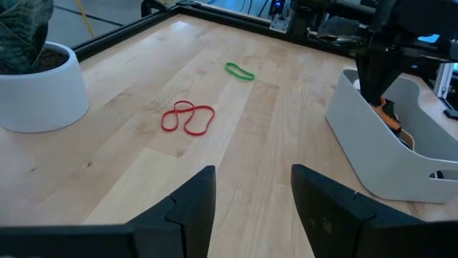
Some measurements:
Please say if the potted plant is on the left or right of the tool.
Left.
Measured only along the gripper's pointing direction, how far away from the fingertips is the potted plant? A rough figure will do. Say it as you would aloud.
Fifteen centimetres.
